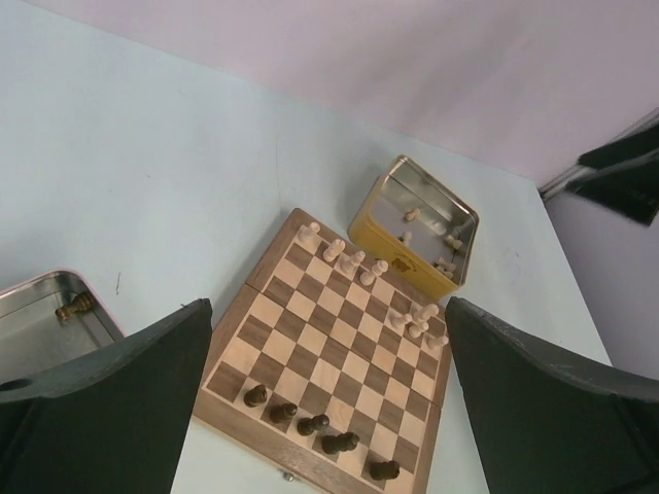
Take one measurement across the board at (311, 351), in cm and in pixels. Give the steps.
Physical span ≈ 28.4 cm
Edges: (232, 303), (437, 429)
Span in pixels = sqrt((437 - 232)^2 + (429 - 303)^2) = 241 px
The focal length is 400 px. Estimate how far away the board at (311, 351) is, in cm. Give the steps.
Distance from the camera = focal length * physical span / span in pixels = 400 * 28.4 / 241 = 47.1 cm
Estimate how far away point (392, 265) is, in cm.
59.1
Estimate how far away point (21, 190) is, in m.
0.407
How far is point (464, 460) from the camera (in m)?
0.505
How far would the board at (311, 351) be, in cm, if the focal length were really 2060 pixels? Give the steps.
Distance from the camera = focal length * physical span / span in pixels = 2060 * 28.4 / 241 = 242.8 cm
